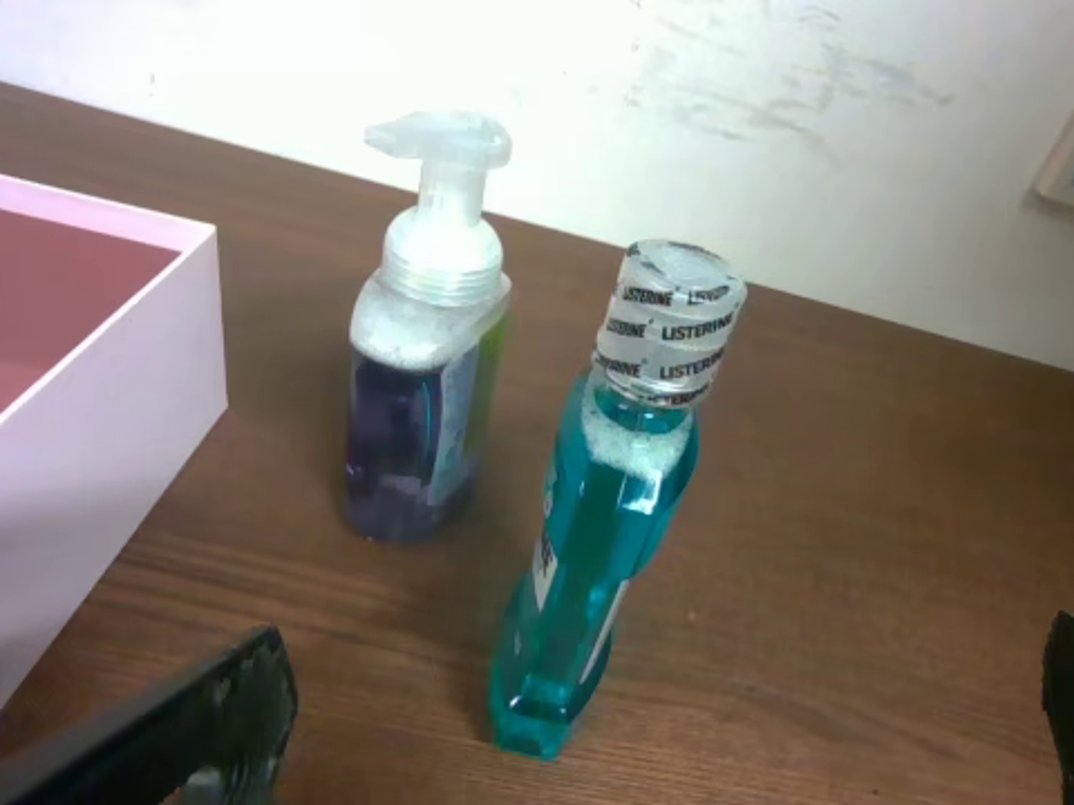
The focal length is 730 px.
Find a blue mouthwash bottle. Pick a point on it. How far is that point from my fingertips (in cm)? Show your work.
Where the fingertips would meet: pixel (638, 666), depth ≈ 9.5 cm
Blue mouthwash bottle: pixel (625, 457), depth ≈ 18.4 cm
Forward = object depth - fingertip depth = 18.4 - 9.5 = 8.9 cm
Right of the fingertips ≈ -0.4 cm
Down from the fingertips ≈ -2.0 cm
Distance = sqrt(forward^2 + right^2 + down^2) = sqrt(8.9^2 + (-0.4)^2 + (-2.0)^2) = 9.1 cm
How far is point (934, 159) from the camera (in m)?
0.574
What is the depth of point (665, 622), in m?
0.313
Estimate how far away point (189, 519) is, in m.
0.287
